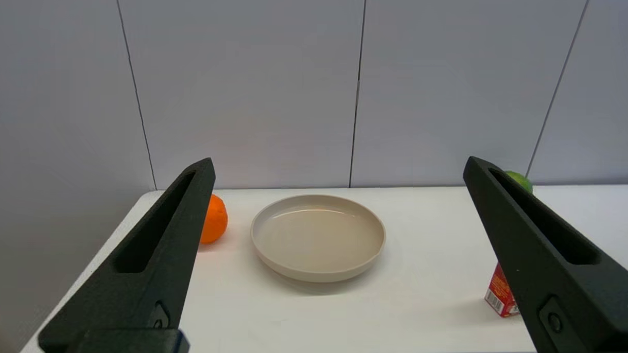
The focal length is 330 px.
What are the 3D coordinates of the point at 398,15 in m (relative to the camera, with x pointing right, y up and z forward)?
(0.140, 0.267, 0.549)

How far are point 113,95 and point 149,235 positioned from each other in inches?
23.85

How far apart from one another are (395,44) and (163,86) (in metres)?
0.410

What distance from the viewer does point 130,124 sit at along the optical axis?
610 millimetres

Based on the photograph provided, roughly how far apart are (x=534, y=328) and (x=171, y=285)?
0.091m

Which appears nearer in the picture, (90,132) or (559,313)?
(559,313)

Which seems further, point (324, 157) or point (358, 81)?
point (324, 157)

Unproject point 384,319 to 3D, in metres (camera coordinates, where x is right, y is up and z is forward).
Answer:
(0.087, -0.177, 0.404)

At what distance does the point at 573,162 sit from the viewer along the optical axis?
0.714 metres

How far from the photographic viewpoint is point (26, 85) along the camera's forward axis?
0.562 m

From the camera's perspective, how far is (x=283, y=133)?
643 millimetres

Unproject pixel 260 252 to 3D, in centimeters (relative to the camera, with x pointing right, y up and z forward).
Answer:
(-7.6, -10.8, 46.8)

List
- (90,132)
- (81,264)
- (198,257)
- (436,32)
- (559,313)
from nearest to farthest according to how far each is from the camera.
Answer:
(559,313)
(198,257)
(436,32)
(90,132)
(81,264)

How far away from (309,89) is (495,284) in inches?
16.71

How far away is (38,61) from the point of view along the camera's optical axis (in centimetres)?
54.7

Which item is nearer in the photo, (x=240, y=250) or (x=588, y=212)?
(x=240, y=250)

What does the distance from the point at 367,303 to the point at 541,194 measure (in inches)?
20.13

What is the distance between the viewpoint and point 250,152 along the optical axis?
65.7cm

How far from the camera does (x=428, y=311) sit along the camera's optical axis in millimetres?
416

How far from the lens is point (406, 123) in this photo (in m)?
0.647

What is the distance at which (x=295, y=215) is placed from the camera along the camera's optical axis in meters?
0.592

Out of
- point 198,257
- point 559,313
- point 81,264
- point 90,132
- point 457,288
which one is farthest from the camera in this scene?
point 81,264

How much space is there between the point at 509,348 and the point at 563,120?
51.2 cm
